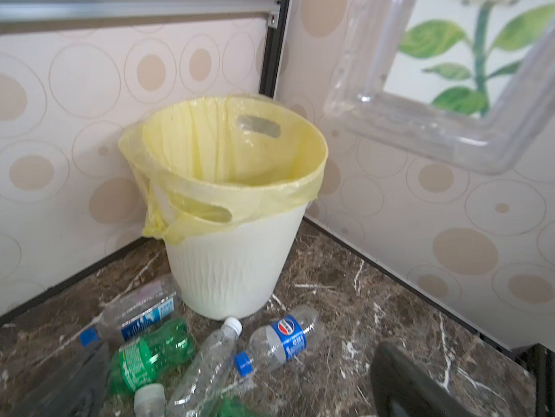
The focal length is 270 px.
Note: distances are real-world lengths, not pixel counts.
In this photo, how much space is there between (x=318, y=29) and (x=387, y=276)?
0.533 m

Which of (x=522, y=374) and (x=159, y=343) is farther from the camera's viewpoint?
(x=522, y=374)

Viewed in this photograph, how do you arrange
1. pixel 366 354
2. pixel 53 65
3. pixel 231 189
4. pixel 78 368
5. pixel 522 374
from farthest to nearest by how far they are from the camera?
1. pixel 522 374
2. pixel 366 354
3. pixel 53 65
4. pixel 231 189
5. pixel 78 368

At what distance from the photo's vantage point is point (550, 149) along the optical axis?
474mm

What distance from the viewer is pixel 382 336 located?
0.535 meters

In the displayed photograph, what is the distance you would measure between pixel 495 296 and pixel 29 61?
0.890m

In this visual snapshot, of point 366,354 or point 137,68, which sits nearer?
point 137,68

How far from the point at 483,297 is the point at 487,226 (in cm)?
15.7

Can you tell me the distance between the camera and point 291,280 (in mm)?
581

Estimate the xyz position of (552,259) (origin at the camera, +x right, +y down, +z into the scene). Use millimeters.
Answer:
(466, 81, 532)

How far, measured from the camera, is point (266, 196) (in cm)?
29.5

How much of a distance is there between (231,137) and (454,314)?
628mm

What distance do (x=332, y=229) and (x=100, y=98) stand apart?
629 millimetres

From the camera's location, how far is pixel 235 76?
0.616 metres

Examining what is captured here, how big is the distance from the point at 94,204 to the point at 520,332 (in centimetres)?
88.3

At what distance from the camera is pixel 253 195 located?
0.287 meters

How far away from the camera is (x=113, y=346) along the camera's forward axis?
0.398 metres

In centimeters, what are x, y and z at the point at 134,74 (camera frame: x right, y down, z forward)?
(-24.8, -21.6, 42.4)

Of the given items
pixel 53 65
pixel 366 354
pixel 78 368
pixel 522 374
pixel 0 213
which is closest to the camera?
pixel 78 368

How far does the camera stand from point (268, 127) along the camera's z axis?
1.630ft

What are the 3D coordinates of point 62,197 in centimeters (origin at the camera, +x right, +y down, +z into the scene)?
(-38.2, -1.9, 42.0)

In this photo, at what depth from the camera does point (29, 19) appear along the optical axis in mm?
265

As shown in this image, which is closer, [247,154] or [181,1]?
[181,1]
